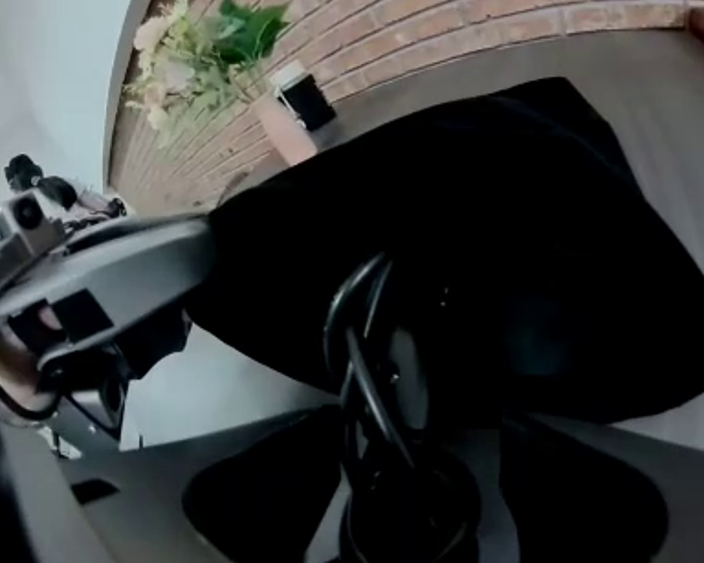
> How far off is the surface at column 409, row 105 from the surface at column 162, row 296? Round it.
around 44 centimetres
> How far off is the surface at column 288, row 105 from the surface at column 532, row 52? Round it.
around 51 centimetres
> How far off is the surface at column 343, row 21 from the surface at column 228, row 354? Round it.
around 72 centimetres
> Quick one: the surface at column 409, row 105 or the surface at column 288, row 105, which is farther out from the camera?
the surface at column 288, row 105
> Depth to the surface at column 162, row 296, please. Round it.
around 11 centimetres
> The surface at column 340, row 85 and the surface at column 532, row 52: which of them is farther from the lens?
the surface at column 340, row 85
